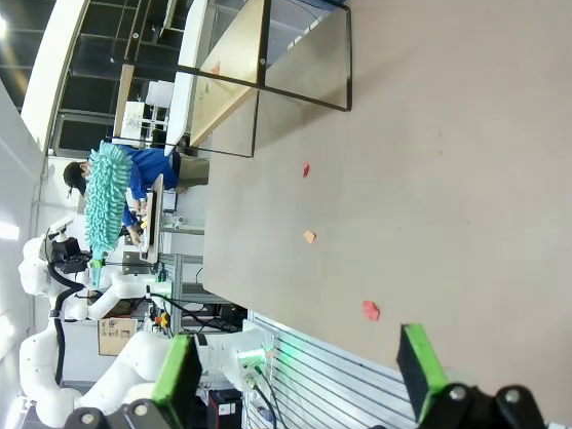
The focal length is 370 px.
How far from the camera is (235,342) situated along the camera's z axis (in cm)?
103.3

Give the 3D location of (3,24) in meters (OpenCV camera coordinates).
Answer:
(-3.789, -2.660, 3.462)

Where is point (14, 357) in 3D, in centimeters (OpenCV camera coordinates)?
(-353.8, 182.0, 363.1)

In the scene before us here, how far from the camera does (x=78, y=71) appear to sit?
4.39 m

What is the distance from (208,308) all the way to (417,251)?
8.271 ft

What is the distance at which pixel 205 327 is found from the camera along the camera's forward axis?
256.2cm

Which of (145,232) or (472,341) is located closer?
(472,341)

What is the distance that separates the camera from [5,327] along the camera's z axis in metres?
3.33

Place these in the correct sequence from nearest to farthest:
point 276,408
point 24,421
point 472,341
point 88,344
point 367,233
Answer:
point 472,341 < point 367,233 < point 276,408 < point 24,421 < point 88,344

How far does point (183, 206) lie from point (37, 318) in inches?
113.36

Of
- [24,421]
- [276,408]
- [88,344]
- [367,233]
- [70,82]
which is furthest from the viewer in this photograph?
[88,344]

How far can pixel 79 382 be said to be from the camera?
4.76 metres

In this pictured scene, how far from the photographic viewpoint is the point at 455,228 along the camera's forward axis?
1.211 feet

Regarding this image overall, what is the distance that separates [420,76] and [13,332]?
200.09 inches

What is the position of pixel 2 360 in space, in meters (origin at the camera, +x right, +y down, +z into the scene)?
(-3.349, 1.680, 3.191)

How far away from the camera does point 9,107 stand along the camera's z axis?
9.872 feet

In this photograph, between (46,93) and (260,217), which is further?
(46,93)

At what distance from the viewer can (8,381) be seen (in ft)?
10.83

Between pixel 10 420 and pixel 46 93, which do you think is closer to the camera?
pixel 10 420

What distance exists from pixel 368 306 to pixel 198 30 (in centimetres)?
195.7

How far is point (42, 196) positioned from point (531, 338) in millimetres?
5545

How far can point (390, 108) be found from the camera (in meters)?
0.48

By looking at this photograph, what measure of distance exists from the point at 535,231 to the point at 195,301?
2322 mm
